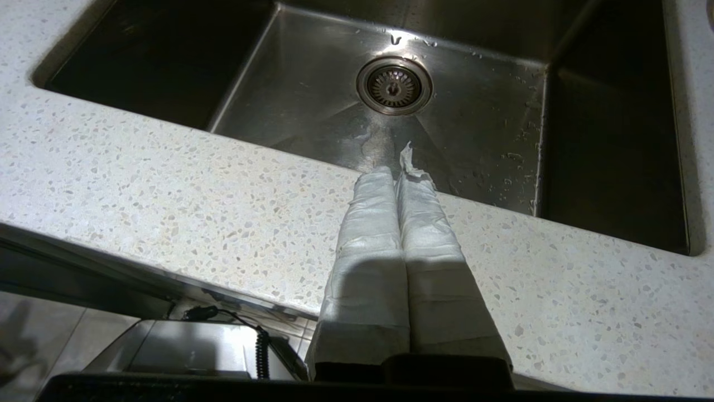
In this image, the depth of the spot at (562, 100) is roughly 20.3 inches.
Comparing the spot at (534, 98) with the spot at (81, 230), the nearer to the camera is the spot at (81, 230).
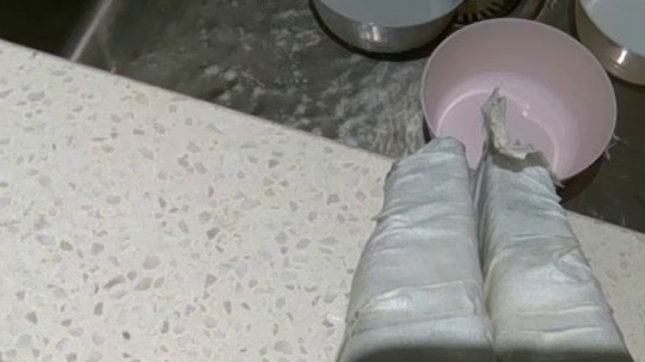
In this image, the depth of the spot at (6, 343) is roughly 8.4 inches.
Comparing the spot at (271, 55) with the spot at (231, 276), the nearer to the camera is the spot at (231, 276).
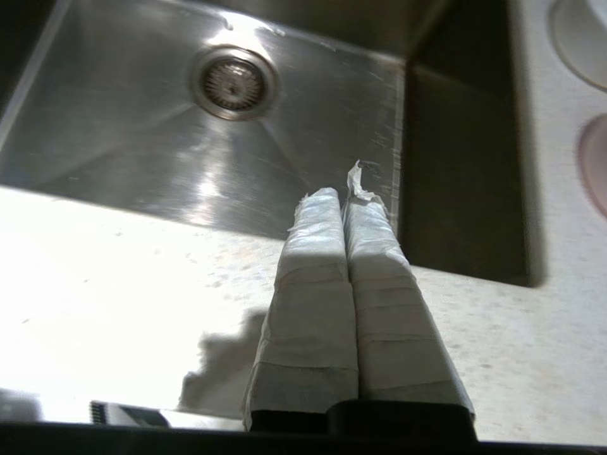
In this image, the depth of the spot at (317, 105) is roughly 22.3 inches.
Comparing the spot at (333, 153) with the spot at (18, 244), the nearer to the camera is the spot at (18, 244).
